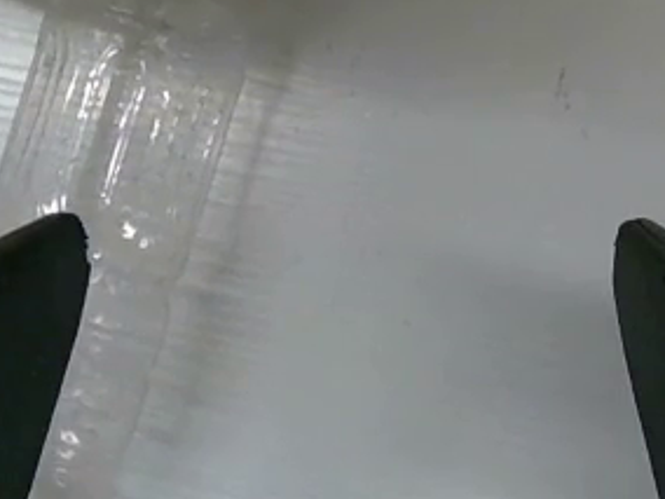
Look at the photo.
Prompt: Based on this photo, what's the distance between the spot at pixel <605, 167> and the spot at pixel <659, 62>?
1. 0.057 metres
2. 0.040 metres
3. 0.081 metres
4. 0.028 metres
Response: 2

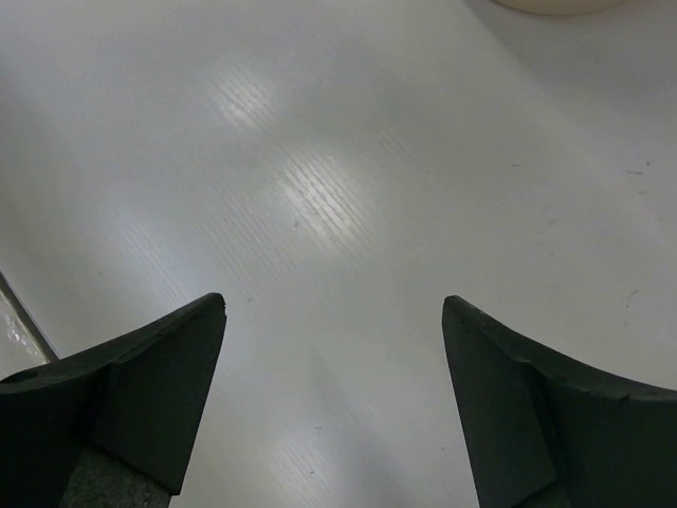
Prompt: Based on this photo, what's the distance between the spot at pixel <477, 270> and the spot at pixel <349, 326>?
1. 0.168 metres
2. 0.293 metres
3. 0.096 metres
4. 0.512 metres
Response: 3

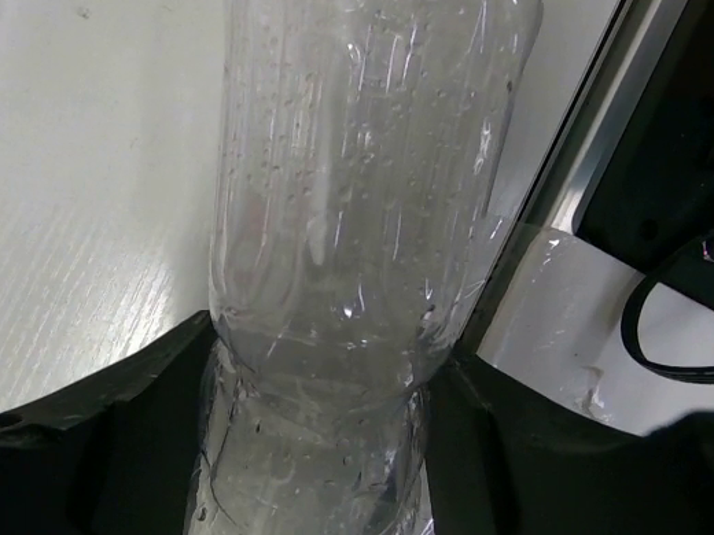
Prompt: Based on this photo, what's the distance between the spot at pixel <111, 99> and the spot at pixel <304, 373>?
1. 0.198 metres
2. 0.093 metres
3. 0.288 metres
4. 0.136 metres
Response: 2

